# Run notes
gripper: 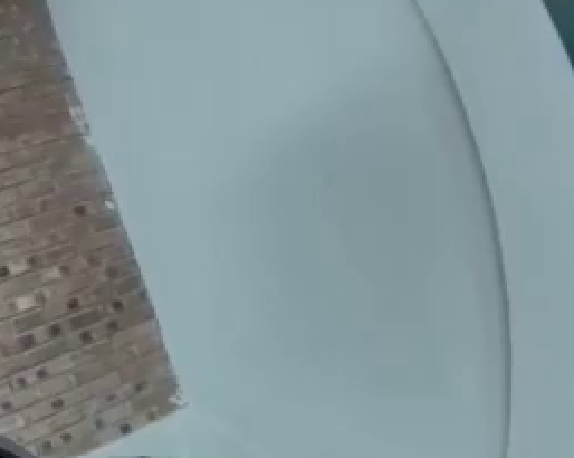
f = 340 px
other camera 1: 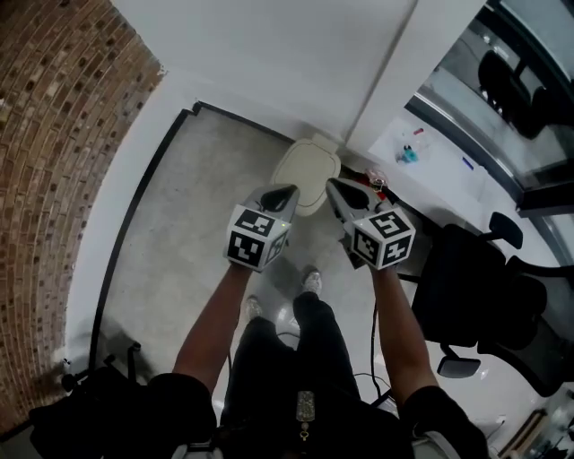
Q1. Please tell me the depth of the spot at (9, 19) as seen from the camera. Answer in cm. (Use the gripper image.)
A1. 92.3

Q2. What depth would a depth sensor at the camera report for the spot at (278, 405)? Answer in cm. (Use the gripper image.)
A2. 64.9

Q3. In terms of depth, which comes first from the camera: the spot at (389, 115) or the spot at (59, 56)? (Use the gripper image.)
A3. spot at (389, 115)

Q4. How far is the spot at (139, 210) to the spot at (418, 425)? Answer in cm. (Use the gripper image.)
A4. 86.3

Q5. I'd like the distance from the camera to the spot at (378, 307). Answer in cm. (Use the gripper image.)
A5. 42.8

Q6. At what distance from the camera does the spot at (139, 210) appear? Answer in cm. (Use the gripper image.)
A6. 93.5

